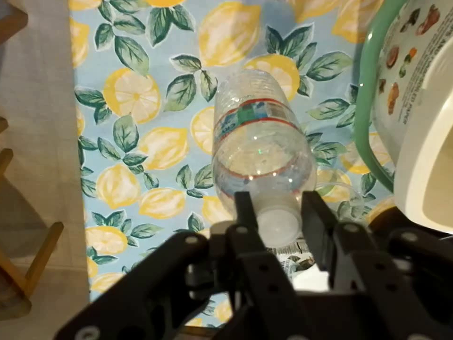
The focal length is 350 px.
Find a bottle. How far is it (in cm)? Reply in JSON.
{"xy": [263, 161], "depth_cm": 19.0}
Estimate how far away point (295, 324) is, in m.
0.074
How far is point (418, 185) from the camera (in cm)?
28.2
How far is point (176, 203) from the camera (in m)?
0.572
